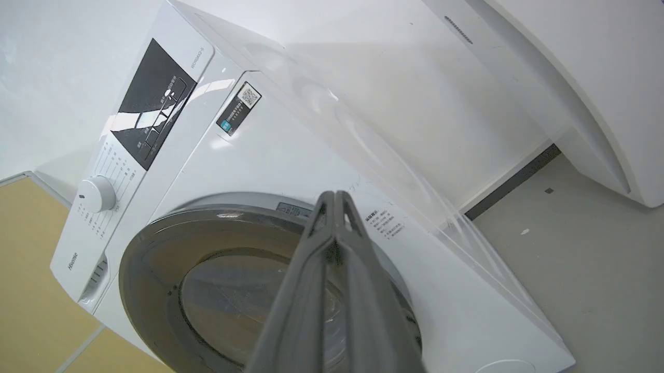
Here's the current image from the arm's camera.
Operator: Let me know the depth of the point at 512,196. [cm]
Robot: ~82.7 cm
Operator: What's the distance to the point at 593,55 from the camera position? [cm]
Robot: ~36.7 cm
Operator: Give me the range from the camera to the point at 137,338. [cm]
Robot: ~51.0 cm
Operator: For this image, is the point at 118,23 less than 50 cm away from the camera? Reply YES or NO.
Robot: NO
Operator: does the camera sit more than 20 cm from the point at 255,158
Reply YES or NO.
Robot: YES
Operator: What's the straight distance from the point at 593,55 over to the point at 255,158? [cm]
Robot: ~52.2 cm
